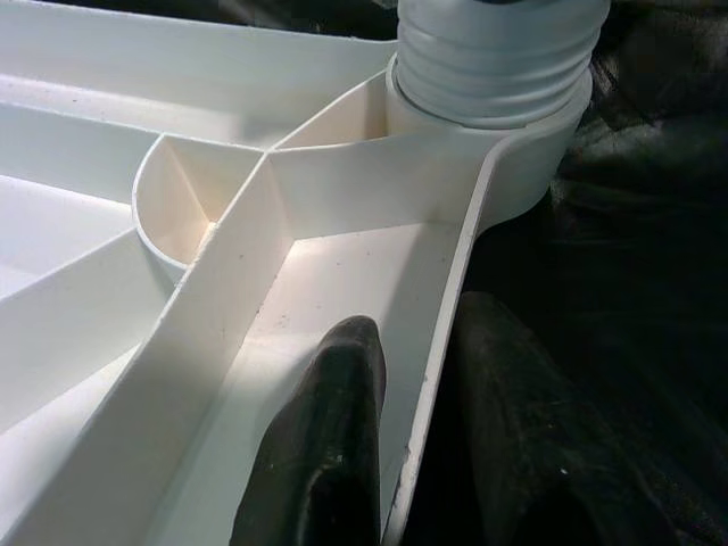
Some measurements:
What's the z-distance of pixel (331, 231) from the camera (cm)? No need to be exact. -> It's roughly 15 cm from the lens.
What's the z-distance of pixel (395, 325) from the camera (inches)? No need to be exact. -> I'd say 5 in.
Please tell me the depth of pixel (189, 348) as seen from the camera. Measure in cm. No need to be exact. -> Pixel (189, 348) sits about 11 cm away.
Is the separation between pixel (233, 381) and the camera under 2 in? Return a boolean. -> false
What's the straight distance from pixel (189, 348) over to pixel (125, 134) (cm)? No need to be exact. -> Around 8 cm, point to point.
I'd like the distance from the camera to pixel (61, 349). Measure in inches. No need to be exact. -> I'd say 5 in.
